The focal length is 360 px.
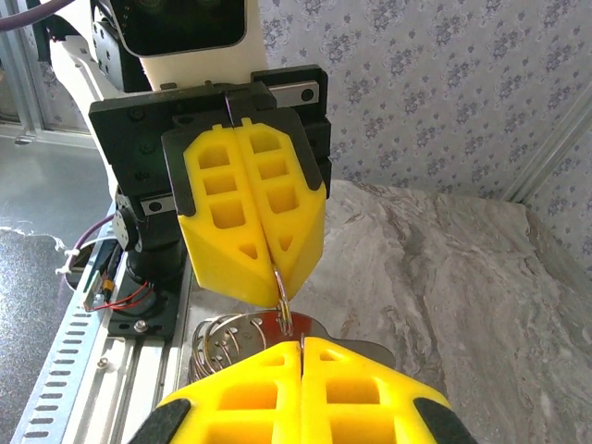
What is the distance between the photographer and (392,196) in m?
0.722

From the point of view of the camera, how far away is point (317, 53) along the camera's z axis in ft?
1.990

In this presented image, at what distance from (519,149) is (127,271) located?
81.2 centimetres

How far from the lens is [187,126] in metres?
0.137

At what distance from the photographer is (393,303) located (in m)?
0.516

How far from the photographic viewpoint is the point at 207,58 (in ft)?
0.487

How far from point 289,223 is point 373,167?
2.286 ft

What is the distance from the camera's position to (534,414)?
0.436m

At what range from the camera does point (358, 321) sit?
0.481 m

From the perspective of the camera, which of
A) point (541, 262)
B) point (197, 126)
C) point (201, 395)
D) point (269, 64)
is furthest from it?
point (541, 262)

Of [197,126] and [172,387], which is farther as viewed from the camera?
[172,387]

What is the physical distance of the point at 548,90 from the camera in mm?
700

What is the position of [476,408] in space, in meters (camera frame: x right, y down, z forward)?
(0.214, 0.221, 0.425)

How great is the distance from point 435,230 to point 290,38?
42.2 cm

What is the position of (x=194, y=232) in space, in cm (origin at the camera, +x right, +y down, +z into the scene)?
(-3.2, 0.3, 11.2)

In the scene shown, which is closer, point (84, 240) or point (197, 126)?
point (197, 126)

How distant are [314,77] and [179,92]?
0.198 feet
